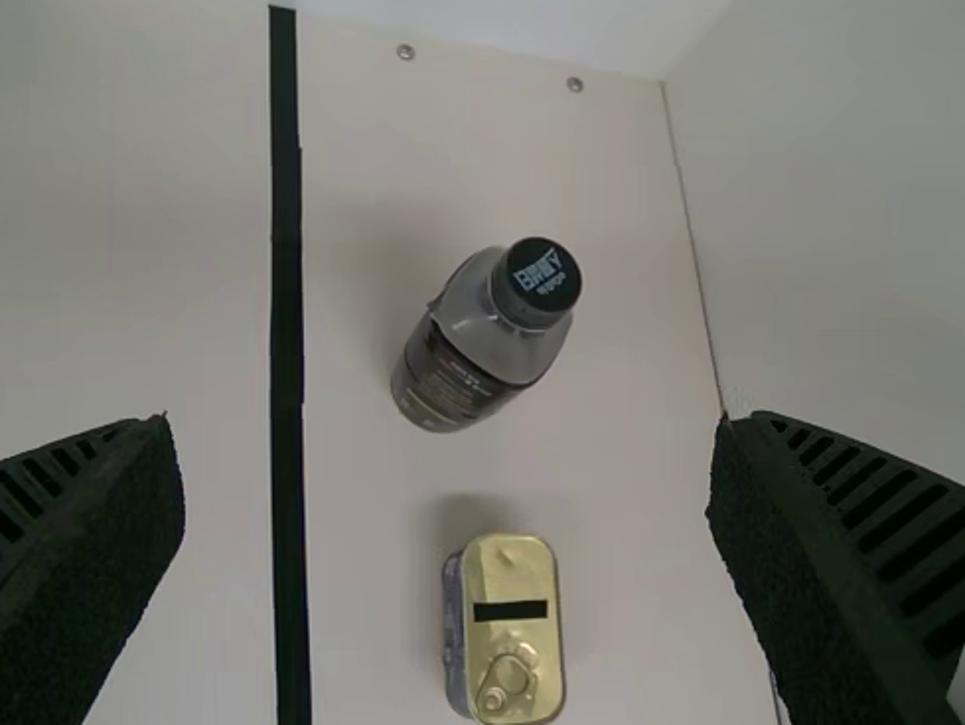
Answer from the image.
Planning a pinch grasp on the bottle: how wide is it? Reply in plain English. 0.065 m or so.
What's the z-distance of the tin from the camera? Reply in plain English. 0.416 m.
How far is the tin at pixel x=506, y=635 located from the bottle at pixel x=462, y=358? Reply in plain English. The distance is about 0.152 m.
